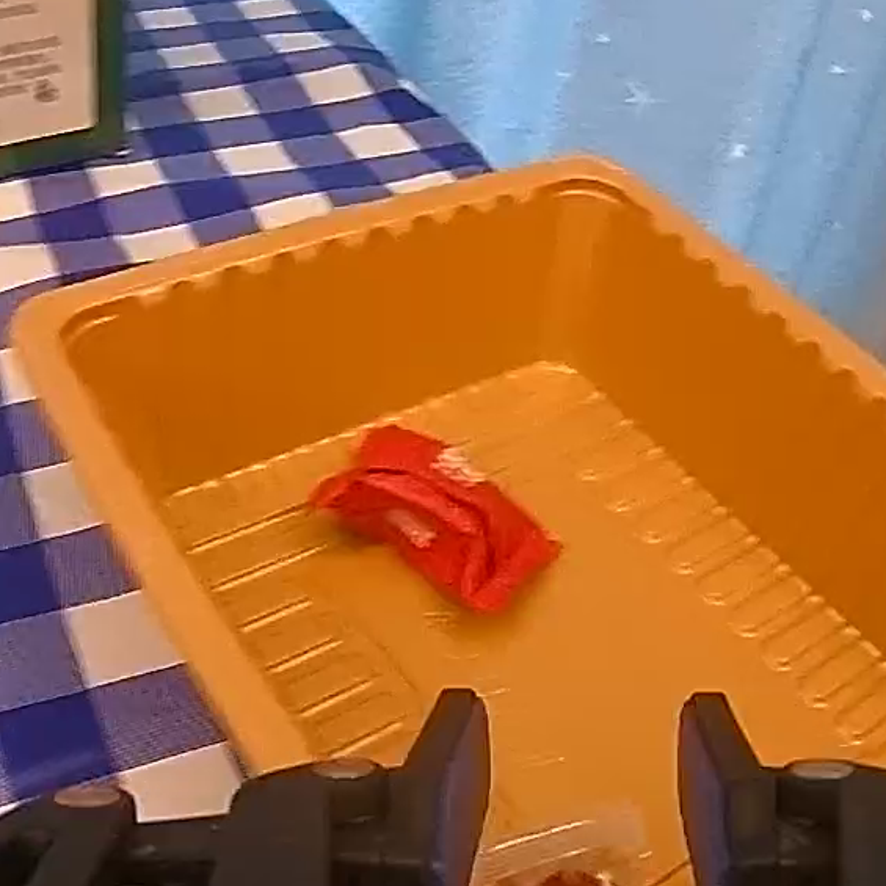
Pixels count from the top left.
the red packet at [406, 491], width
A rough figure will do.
roughly 3 cm
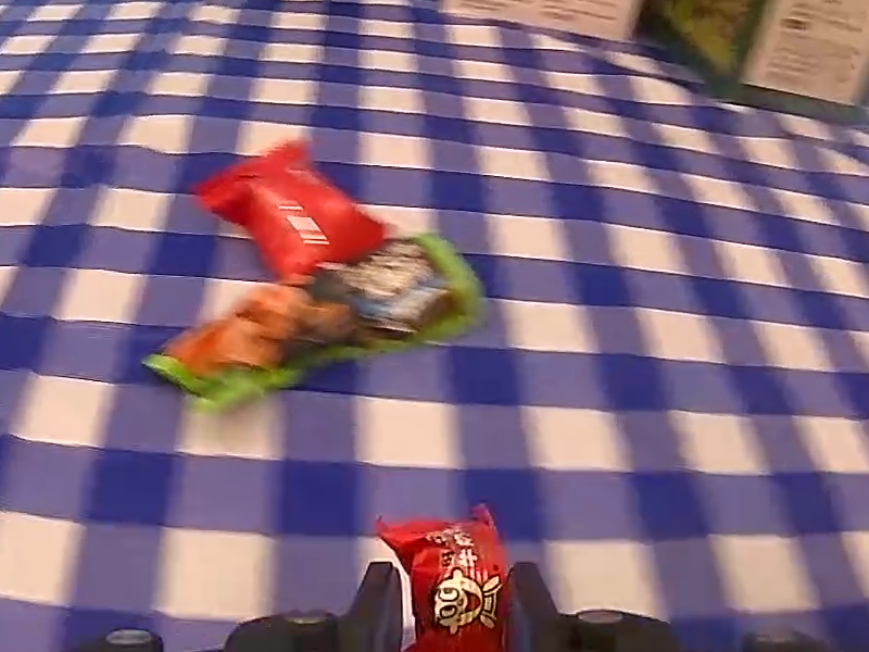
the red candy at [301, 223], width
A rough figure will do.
roughly 4 cm
